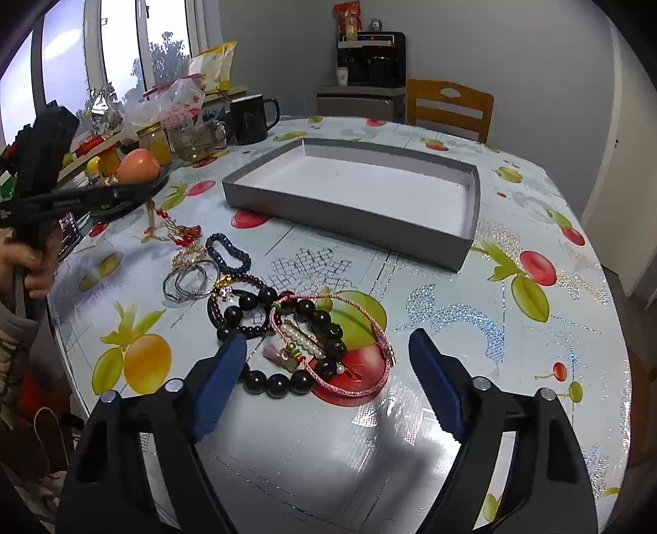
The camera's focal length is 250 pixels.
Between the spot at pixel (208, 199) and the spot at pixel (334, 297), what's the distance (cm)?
~26.9 cm

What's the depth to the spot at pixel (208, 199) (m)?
~0.336 m

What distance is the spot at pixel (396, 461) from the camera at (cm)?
~10.6 cm

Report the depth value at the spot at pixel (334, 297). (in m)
~0.177 m

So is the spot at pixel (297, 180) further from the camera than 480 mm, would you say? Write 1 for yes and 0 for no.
0

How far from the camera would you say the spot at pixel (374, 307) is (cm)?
~18.4 cm

